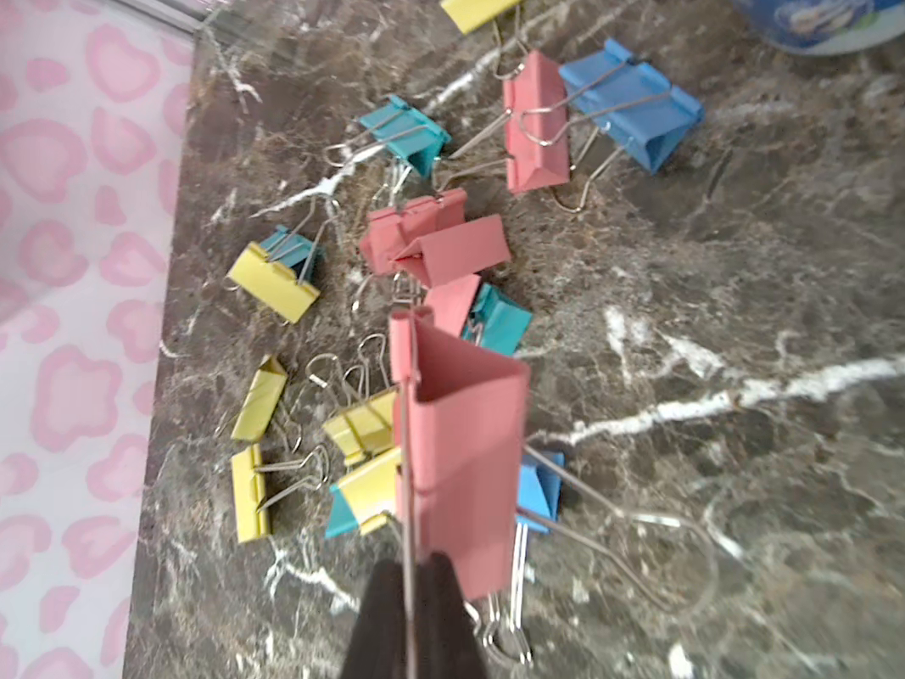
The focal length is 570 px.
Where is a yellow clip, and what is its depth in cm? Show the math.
Location: (257, 273)
Endpoints: (238, 257), (307, 309)
Size in pixels = √((307 - 238)² + (309 - 257)²) = 86 px
True size ≈ 5.1 cm
Depth = focal length × true size / size in pixels = 570 × 5.1 / 86 = 33.8 cm
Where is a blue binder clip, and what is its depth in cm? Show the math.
Location: (624, 97)
Endpoints: (563, 64), (677, 144)
Size in pixels = √((677 - 563)² + (144 - 64)²) = 139 px
True size ≈ 5.3 cm
Depth = focal length × true size / size in pixels = 570 × 5.3 / 139 = 21.7 cm
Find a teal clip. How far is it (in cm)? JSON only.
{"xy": [500, 322], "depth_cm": 24.1}
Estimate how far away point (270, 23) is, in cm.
46.8
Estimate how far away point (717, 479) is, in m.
0.187
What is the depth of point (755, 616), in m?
0.174
